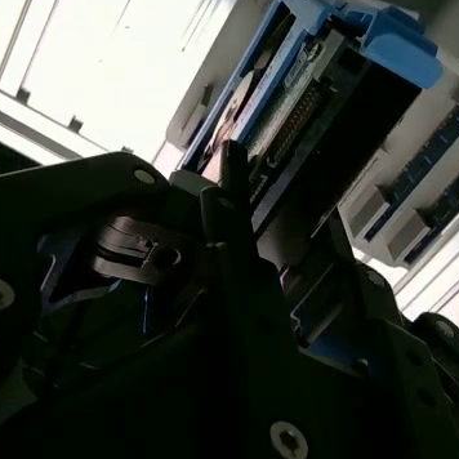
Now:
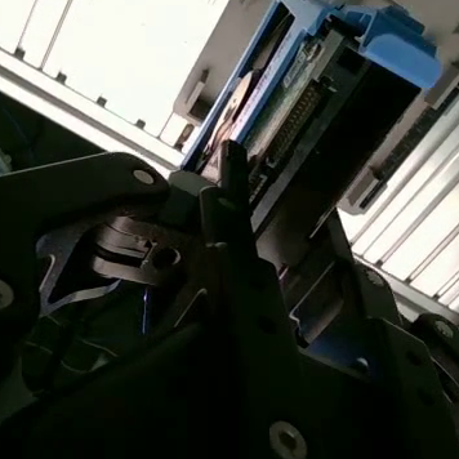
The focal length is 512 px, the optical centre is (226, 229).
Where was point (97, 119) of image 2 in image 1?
[71, 148]
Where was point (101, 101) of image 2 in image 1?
[74, 125]
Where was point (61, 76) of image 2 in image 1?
[22, 93]
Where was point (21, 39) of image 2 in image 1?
out of view
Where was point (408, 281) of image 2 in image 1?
hidden
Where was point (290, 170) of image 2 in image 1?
moved
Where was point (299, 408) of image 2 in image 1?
on the gripper
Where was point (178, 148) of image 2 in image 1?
hidden
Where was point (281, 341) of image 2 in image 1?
on the gripper
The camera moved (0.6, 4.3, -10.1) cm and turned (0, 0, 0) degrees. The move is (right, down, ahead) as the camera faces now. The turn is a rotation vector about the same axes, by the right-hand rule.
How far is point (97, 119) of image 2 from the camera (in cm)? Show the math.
Match in image 1: (71, 148)
Lens distortion: small
With the camera's turn undone = (71, 148) rotated by (0, 0, 0) degrees = (71, 148)
Disparity in y = 148 - 119 = 29 px
Pixels from centre = 148 - 229 = -81 px
Depth = (focal length * move down - pixels from centre * move ahead) / disparity = (512 * 4.3 - (-81) * (-10.1)) / 29 = (2201.6 - 818.1) / 29 = 1383.5 / 29 = 47.7 cm
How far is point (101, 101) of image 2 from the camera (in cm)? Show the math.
Match in image 1: (74, 125)
Lens distortion: small
With the camera's turn undone = (74, 125) rotated by (0, 0, 0) degrees = (74, 125)
Disparity in x = 74 - 101 = -27 px
Pixels from centre = 74 - 226 = -152 px
Depth = (focal length * move right - pixels from centre * move ahead) / disparity = (512 * 0.6 - (-152) * (-10.1)) / (-27) = (307.2 - 1535.2) / (-27) = -1228 / (-27) = 45.5 cm
